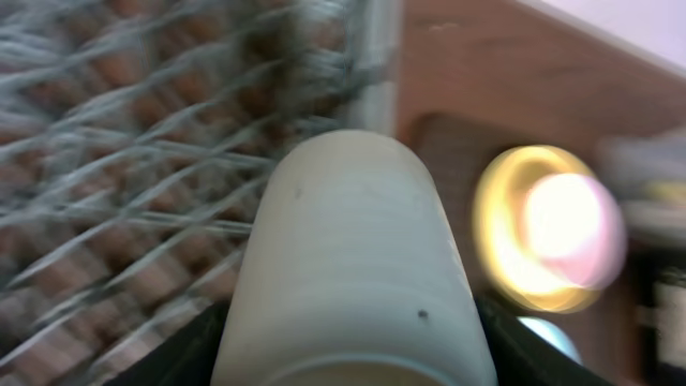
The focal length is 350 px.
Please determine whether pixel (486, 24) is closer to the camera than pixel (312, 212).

nope

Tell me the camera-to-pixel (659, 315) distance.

Depth: 0.462 meters.

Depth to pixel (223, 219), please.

Around 0.283 meters.

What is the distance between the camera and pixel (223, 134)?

0.292 meters from the camera.

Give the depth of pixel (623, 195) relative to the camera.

Around 0.471 meters.

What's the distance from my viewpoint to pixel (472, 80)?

About 0.417 meters.

